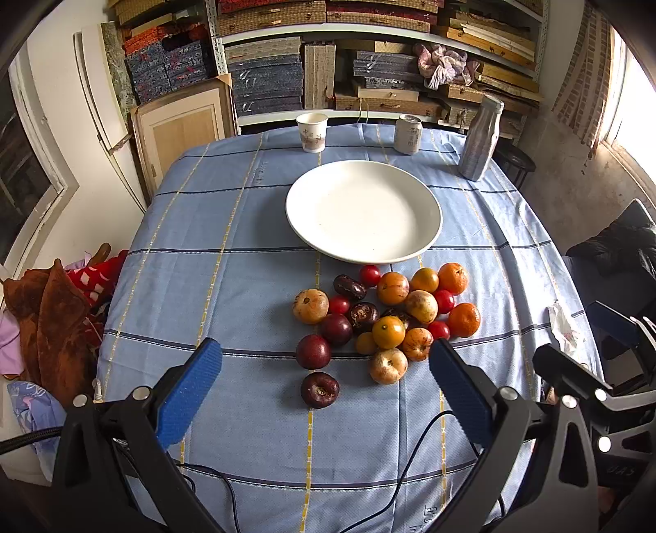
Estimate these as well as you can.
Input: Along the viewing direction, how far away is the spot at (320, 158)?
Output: Approx. 21 inches
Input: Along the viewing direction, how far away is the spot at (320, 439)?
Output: Approx. 9 inches
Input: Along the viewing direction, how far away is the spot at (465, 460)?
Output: Approx. 8 inches
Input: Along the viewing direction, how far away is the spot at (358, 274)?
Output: Approx. 14 inches
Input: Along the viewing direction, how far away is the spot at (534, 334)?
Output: Approx. 11 inches
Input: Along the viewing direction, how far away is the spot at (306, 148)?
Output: Approx. 22 inches
